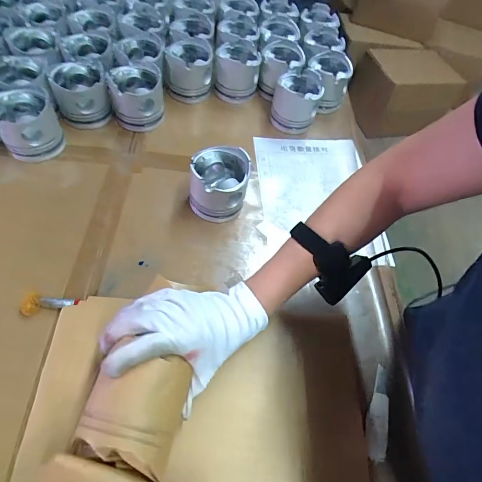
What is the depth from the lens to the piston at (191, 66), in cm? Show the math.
Opposite edges: (188, 38), (188, 103)
Real size parallel to the image plane ≈ 13.5 cm
Size in the image = 103 − 38 = 65 px
Focal length ≈ 340 px
Depth = focal length × real size ÷ size in the image = 340 × 13.5 ÷ 65 = 70.6 cm
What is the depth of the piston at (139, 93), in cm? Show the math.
Opposite edges: (135, 63), (135, 131)
Real size parallel to the image plane ≈ 13.0 cm
Size in the image = 131 − 63 = 68 px
Depth = focal length × real size ÷ size in the image = 340 × 13.0 ÷ 68 = 65.0 cm
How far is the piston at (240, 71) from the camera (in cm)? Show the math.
Opposite edges: (238, 41), (238, 103)
Real size parallel to the image plane ≈ 13.3 cm
Size in the image = 103 − 41 = 62 px
Depth = focal length × real size ÷ size in the image = 340 × 13.3 ÷ 62 = 72.9 cm
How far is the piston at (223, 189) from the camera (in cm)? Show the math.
Opposite edges: (219, 146), (219, 222)
Real size parallel to the image plane ≈ 12.4 cm
Size in the image = 222 − 146 = 76 px
Depth = focal length × real size ÷ size in the image = 340 × 12.4 ÷ 76 = 55.5 cm
